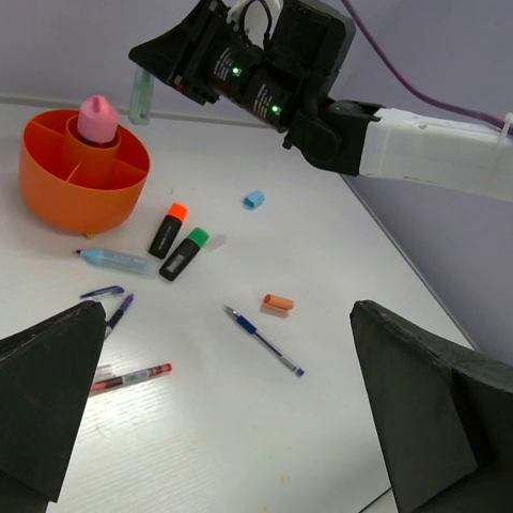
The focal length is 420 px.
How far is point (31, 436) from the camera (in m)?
0.100
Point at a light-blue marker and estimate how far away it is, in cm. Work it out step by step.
Position in the image: (108, 259)
Opposite edges: (76, 252), (155, 268)
Size in pixels = √((155 - 76)² + (268 - 252)²) = 81 px
True size ≈ 10.0 cm
Depth = focal length · true size / size in pixels = 420 · 10.0 / 81 = 51.9 cm
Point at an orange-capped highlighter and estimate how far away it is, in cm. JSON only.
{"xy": [174, 218], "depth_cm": 60.6}
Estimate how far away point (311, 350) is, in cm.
58.9
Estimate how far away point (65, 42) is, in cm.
63.7
